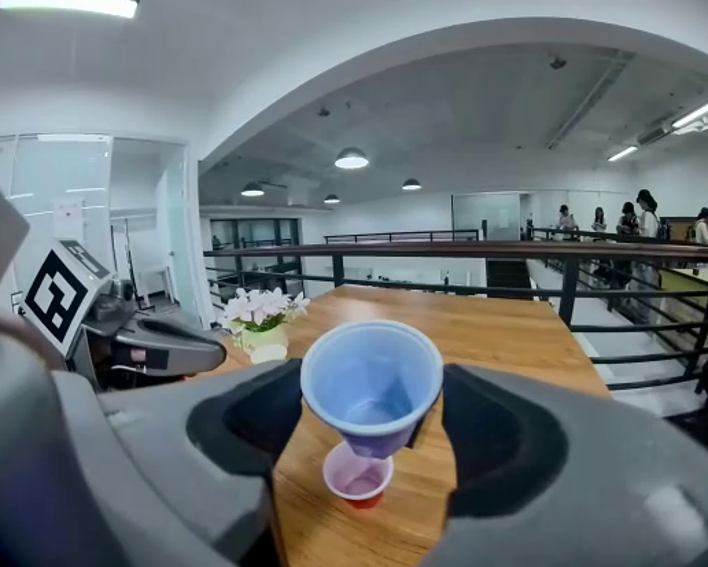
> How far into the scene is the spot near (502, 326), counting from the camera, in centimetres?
Maybe 56.5 cm.
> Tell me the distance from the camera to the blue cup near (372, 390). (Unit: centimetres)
Maybe 11.9 cm.
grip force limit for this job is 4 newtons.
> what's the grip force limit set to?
4 newtons
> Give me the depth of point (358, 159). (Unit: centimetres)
Roughly 276.5 cm.
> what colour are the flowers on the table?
they're white with a hint of pink.
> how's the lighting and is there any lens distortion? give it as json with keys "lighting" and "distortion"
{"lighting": "indoor, ceiling lights on", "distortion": "strong wide-angle curve"}
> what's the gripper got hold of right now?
it's holding a blue cup between its fingers.
